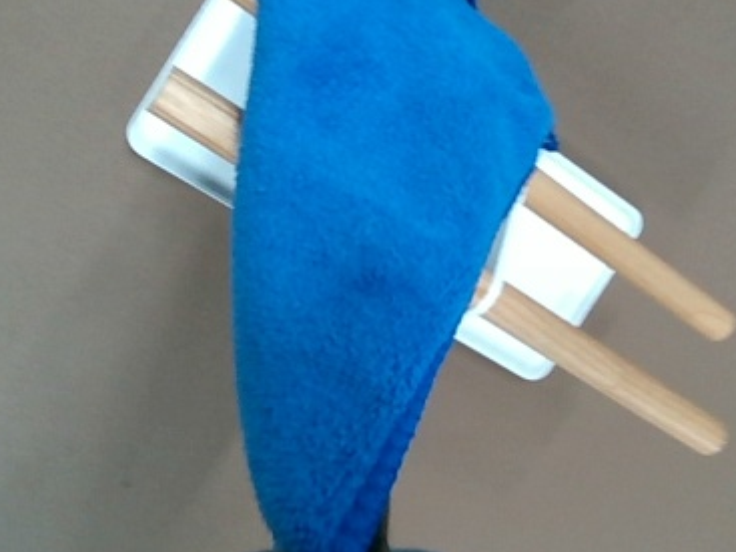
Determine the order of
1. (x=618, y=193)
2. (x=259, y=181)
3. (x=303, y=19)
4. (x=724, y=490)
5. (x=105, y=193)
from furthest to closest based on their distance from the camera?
(x=724, y=490)
(x=618, y=193)
(x=105, y=193)
(x=303, y=19)
(x=259, y=181)

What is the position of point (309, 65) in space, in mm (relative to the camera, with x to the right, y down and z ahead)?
(-14, -53, 192)

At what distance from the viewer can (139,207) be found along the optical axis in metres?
0.35

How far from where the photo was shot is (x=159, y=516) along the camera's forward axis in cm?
38.6

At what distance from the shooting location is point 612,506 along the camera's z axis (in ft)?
1.47

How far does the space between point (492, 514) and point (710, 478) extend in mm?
139

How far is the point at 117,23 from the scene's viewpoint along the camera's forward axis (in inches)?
12.77

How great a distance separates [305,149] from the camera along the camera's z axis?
0.576 feet

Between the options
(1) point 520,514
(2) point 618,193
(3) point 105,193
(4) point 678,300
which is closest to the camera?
(4) point 678,300

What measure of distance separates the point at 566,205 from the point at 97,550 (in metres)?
0.28

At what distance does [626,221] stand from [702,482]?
0.17m

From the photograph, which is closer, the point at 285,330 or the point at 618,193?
the point at 285,330

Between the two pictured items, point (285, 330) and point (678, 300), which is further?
point (678, 300)

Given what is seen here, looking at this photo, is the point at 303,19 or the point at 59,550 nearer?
the point at 303,19

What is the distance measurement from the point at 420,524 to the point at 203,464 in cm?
12.0

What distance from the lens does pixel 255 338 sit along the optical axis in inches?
5.91

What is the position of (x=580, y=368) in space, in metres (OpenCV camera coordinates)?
(0.074, 0.032, 0.269)

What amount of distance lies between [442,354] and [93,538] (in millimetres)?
291

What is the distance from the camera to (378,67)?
7.79 inches

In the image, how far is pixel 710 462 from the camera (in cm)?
45.7

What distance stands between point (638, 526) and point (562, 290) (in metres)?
0.16

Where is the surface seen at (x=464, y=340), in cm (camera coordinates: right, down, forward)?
(4.9, 3.2, 39.4)

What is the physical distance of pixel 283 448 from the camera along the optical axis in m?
0.14
